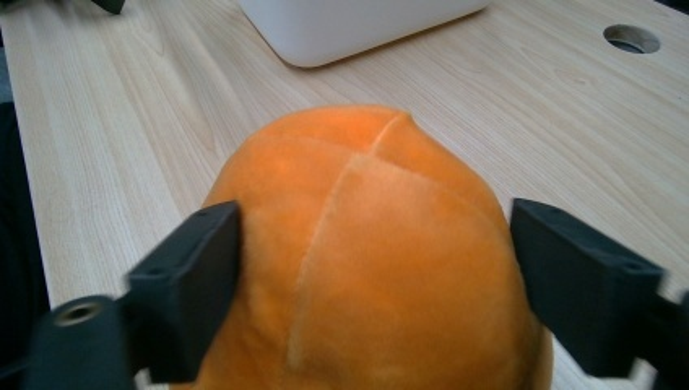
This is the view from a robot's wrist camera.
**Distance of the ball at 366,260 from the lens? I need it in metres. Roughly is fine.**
0.08 meters

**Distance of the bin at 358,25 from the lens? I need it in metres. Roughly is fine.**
0.30 meters

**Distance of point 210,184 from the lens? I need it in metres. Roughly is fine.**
0.25 meters

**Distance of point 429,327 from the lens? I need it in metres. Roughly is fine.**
0.08 meters

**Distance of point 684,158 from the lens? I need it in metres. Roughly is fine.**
0.25 meters

